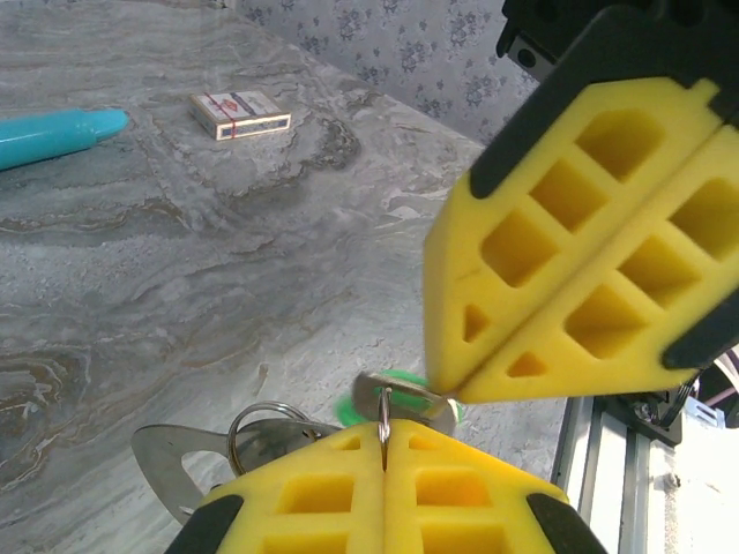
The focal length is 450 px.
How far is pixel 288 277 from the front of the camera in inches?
14.00

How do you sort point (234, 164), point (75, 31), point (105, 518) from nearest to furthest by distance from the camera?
point (105, 518) < point (234, 164) < point (75, 31)

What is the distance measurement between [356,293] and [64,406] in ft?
0.671

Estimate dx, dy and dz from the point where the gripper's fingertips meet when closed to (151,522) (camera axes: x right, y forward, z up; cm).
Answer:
(-11.2, 12.9, -8.6)

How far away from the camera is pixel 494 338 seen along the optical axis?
3.09 inches

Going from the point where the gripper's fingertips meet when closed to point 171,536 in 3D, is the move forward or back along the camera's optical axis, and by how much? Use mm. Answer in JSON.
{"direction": "forward", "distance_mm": 127}

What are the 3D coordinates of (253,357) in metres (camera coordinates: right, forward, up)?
(-0.081, 0.300, -0.053)

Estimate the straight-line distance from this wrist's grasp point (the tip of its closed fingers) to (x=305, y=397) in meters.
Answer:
0.208

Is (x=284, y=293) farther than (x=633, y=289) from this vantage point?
Yes

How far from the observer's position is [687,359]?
7.3cm

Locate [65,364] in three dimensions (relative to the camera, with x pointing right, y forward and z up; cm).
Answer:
(-18.0, 26.0, -5.0)

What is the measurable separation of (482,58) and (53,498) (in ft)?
2.189

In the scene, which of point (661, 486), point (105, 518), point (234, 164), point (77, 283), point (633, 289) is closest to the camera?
point (633, 289)

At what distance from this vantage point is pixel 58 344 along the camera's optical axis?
0.875 feet

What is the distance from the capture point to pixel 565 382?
0.077m

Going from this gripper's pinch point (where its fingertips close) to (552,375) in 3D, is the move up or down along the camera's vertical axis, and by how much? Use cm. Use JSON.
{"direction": "up", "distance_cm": 1.8}

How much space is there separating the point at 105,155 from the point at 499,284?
416 millimetres

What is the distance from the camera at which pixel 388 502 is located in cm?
6.2

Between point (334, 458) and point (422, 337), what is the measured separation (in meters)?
0.284

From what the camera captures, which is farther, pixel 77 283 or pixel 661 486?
pixel 661 486

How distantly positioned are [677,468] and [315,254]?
1.069ft

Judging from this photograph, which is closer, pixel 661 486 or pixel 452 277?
pixel 452 277

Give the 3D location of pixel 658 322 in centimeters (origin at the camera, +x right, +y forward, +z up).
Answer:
(4.6, 7.3, -0.7)

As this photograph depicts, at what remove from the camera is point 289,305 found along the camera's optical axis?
0.337m

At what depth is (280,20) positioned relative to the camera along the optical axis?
759 mm

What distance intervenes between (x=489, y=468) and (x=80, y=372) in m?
0.268

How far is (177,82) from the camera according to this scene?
1.641 feet
